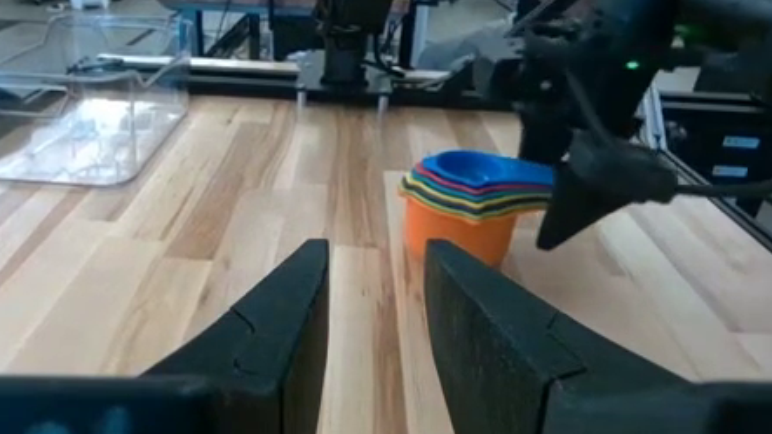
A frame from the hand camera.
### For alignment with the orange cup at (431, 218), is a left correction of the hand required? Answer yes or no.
No.

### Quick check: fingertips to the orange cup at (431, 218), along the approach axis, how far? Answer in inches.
About 10.1 in.

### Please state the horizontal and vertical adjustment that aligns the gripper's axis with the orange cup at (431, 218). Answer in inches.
Right: 2.2 in, then down: 4.3 in.

